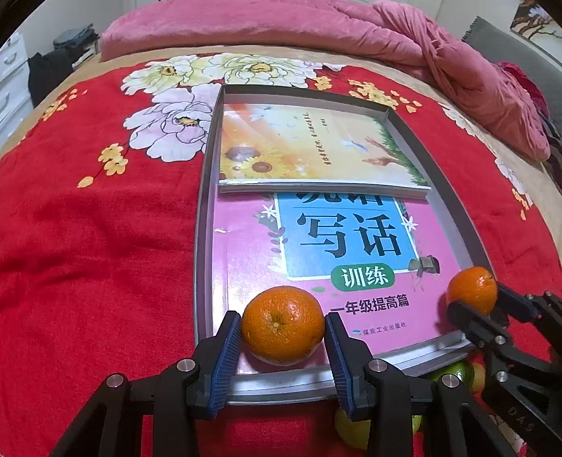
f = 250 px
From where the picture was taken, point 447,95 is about 50.4 cm away.
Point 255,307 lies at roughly 10.9 cm from the camera.
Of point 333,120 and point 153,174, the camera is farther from point 333,120.
